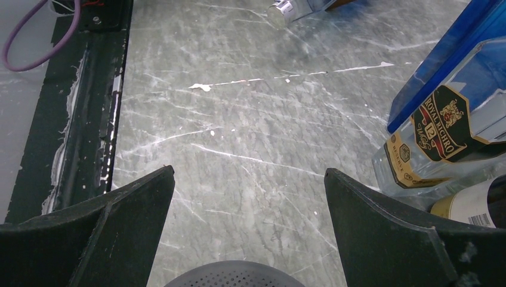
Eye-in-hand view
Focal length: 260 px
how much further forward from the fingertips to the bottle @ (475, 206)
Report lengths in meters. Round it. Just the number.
0.02
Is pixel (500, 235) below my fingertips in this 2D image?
yes
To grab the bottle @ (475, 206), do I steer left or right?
right
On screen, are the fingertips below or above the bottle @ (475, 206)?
above
